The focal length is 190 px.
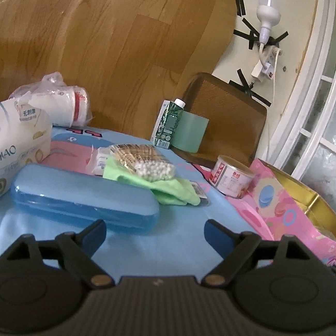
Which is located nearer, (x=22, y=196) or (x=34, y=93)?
(x=22, y=196)

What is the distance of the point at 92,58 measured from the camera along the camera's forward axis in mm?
390

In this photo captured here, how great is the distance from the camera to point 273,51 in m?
0.483

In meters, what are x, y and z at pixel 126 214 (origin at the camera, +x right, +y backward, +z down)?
(-0.036, -0.162, 0.041)

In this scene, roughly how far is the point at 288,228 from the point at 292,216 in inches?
0.77

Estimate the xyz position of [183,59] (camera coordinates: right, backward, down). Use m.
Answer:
(0.044, -0.467, -0.297)

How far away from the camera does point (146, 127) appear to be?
533mm

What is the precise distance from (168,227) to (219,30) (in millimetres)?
537

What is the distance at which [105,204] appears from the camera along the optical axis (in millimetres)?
156

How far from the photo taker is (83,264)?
63 mm

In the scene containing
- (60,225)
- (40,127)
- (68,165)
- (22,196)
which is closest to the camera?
(22,196)

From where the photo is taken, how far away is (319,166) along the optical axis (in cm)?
55.4

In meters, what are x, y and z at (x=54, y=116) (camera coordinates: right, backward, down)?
(-0.218, -0.317, -0.103)

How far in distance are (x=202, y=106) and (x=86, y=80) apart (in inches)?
13.10

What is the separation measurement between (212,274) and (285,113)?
852 mm

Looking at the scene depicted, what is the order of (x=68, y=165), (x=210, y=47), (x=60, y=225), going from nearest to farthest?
(x=60, y=225) < (x=68, y=165) < (x=210, y=47)

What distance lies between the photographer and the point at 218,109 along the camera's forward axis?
22.30 inches

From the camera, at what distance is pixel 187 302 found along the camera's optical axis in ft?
0.153

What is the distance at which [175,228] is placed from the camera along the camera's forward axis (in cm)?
21.3

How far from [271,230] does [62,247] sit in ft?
1.068

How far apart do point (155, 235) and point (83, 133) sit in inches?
10.84

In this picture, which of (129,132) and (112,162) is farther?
(129,132)
